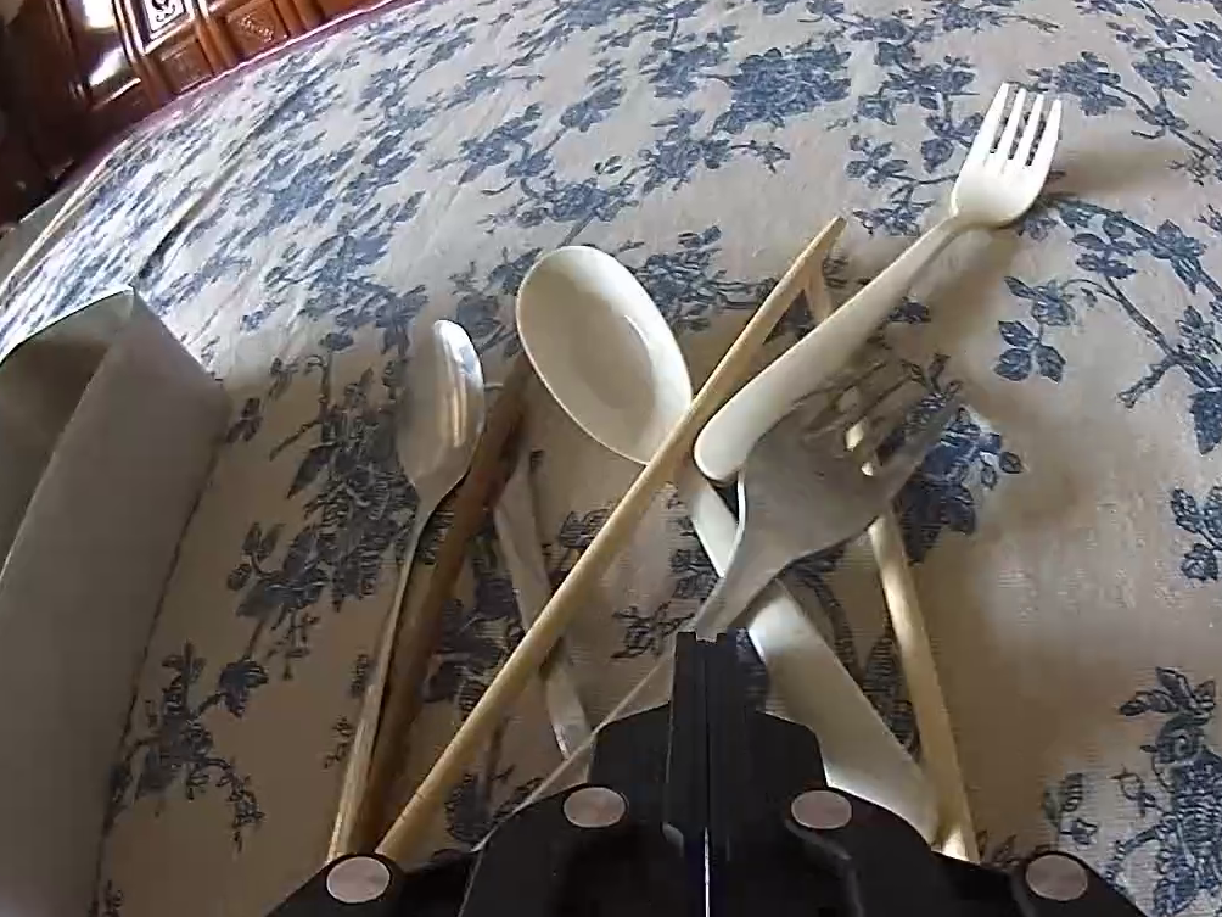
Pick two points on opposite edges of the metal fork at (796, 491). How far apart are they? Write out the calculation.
Actual size: about 2.6 cm
Edge pixels: (753, 448), (846, 541)
Size in pixels = sqrt((846 - 753)^2 + (541 - 448)^2) = 132 px
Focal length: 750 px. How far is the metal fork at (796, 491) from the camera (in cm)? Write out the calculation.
Depth = focal length * actual size / size in pixels = 750 * 2.6 / 132 = 14.8 cm
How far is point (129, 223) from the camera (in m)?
0.39
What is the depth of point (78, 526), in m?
0.15
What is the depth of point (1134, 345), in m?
0.16
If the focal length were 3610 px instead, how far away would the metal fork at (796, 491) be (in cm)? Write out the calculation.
Depth = focal length * actual size / size in pixels = 3610 * 2.6 / 132 = 71.1 cm
